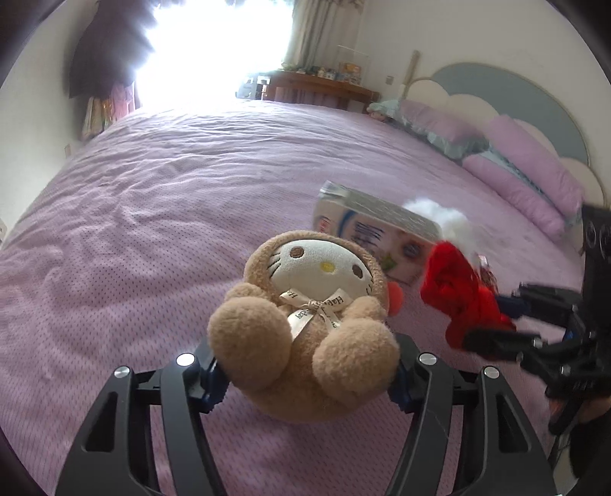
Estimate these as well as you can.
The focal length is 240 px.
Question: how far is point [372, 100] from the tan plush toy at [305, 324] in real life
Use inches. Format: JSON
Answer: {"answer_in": 93.5}

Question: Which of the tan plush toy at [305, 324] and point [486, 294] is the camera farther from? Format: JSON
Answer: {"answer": "point [486, 294]"}

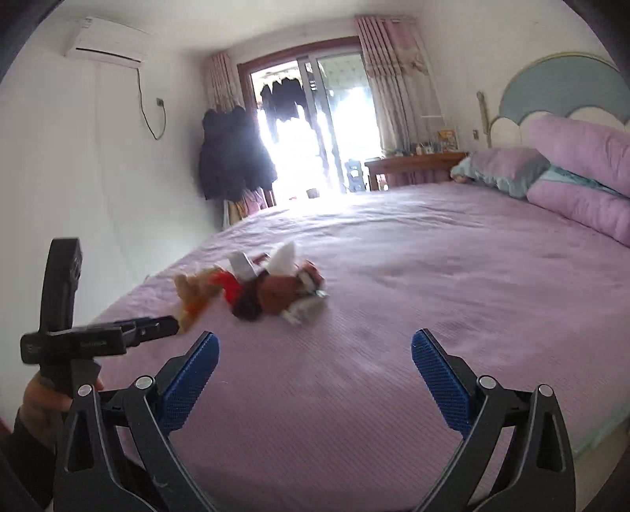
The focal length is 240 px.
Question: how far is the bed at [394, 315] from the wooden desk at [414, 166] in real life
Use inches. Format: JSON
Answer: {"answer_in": 80.7}

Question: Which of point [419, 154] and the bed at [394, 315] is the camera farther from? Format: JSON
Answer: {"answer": "point [419, 154]"}

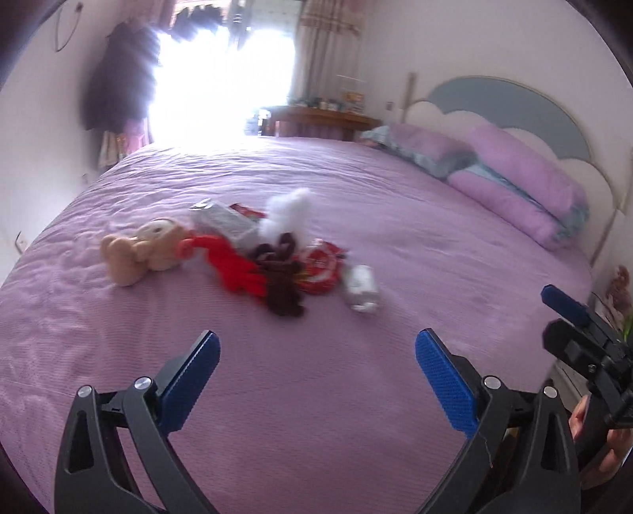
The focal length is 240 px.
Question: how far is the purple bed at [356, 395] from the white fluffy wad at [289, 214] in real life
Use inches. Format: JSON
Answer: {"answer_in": 8.7}

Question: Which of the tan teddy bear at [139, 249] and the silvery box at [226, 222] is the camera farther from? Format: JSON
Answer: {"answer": "silvery box"}

